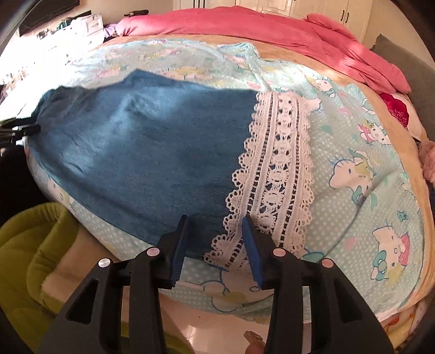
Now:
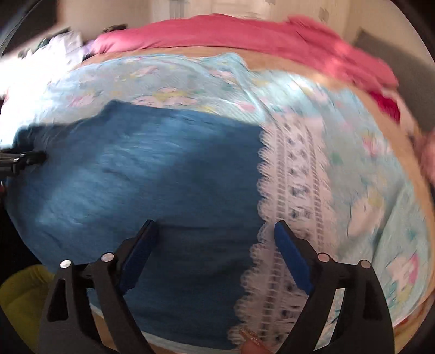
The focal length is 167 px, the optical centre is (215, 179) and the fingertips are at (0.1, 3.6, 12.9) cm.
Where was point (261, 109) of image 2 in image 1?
[264, 88]
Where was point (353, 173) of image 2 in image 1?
[342, 144]
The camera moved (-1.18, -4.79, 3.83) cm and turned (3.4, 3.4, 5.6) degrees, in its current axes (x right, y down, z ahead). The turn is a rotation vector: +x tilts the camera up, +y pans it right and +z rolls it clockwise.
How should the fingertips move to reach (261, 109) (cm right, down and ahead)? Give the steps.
Same point in image 1: (264, 88)
Lens distortion: too large to triangulate
Estimated depth ≈ 22.9 cm
Right of the camera ≈ 6.9 cm
Down from the camera ≈ -10.4 cm
From the fingertips = (right, down, depth) − fingertips = (6.9, -10.4, 22.9) − (0.1, 3.6, 12.9) = (6.8, -14.0, 10.0) cm
Is that point where the fingertips would close? no
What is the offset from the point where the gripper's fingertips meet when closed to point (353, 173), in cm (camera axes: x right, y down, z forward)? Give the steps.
Same point in image 1: (342, 144)
Lens distortion: too large to triangulate
Estimated depth ≈ 16.0 cm
Right of the camera ≈ 17.6 cm
Down from the camera ≈ -0.8 cm
From the fingertips = (right, down, depth) − fingertips = (17.6, -0.8, 16.0) − (0.1, 3.6, 12.9) = (17.5, -4.4, 3.1) cm
Is that point where the fingertips would close? no
